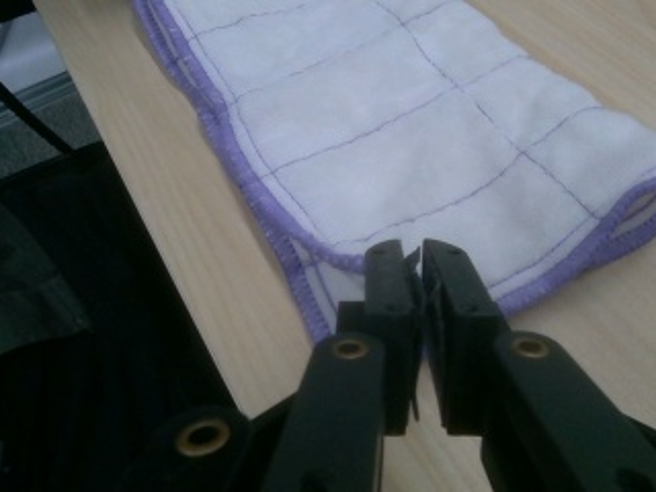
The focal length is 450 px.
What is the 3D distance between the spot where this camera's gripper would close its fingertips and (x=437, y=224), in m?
0.050

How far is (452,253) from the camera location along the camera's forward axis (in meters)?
0.097

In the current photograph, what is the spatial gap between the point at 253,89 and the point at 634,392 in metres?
0.181

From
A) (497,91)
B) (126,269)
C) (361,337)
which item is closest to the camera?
(361,337)

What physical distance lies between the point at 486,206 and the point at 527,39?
10.3 cm

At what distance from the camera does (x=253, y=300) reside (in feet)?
0.516

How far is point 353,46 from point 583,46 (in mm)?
107

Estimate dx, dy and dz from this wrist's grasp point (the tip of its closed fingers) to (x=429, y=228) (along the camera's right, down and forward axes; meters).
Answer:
(0.016, -0.013, 0.043)

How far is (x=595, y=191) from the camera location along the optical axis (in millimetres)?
135

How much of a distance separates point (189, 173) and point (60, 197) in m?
0.146

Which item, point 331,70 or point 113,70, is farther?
point 113,70

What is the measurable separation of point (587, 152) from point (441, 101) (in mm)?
65

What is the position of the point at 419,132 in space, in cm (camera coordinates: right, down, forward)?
(3.7, -4.6, 17.9)

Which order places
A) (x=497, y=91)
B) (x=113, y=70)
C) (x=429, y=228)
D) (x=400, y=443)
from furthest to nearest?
(x=113, y=70)
(x=497, y=91)
(x=429, y=228)
(x=400, y=443)

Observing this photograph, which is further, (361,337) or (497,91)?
(497,91)

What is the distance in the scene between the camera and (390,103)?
190mm

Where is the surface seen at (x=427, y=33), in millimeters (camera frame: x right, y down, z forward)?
(48, -103, 211)

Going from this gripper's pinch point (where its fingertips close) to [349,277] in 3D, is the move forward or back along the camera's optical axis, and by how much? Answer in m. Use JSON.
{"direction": "forward", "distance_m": 0.041}

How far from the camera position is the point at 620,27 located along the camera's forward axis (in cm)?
19.9

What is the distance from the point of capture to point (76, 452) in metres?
0.210

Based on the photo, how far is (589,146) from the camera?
142 mm

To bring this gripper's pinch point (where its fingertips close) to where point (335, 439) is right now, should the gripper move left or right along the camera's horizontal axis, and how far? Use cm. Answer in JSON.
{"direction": "left", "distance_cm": 1.9}

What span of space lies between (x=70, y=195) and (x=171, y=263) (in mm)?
160

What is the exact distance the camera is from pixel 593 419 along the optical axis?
0.051 m

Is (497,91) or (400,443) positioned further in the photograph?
(497,91)

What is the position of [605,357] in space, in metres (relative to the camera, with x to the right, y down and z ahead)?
(0.086, 0.035, 0.130)

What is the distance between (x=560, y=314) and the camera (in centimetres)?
13.9
